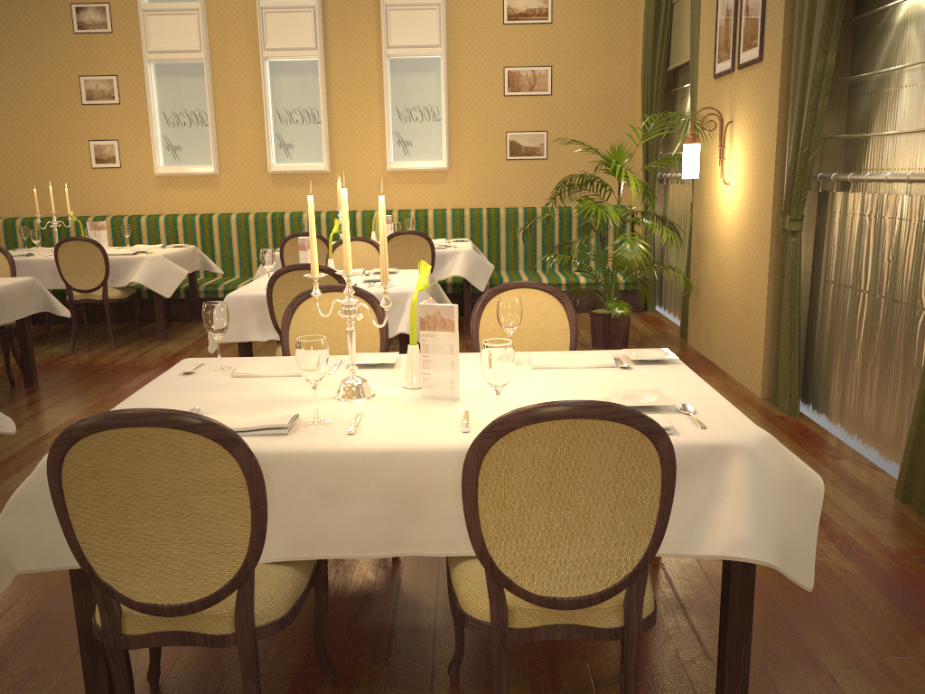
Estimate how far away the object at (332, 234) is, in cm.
502.2
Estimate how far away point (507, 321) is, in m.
2.636
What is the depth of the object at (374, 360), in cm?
274.1
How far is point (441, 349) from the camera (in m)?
2.274
